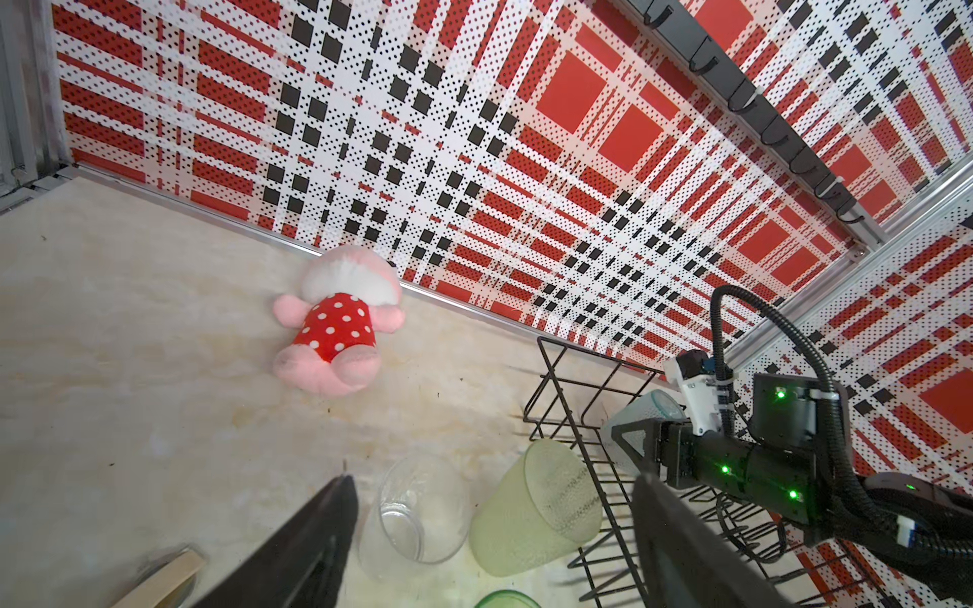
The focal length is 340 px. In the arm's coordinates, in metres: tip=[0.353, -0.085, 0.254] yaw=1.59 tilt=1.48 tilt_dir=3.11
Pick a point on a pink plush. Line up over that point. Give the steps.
Pink plush: at (346, 307)
Where the gripper would land: below the picture
Gap right in the picture ~ -0.080 m
Gap up in the picture ~ 0.250 m
Picture right, in the arm's axes = (cos(yaw), sin(yaw)) = (cos(1.59), sin(1.59)) = (-0.019, 1.000)
Picture up, in the arm's axes = (-sin(yaw), cos(yaw)) = (-1.000, -0.019)
Move = gap right * picture right + gap up * picture up = -0.080 * (-0.019, 1.000) + 0.250 * (-1.000, -0.019) = (-0.248, -0.085) m
Goal = tip + move = (0.353, -0.085) + (-0.248, -0.085) = (0.105, -0.170) m
Distance to move = sqrt((-0.248)**2 + (-0.085)**2) = 0.262 m
Lined up before moving (within 0.02 m)? 0.262 >= 0.02, so no
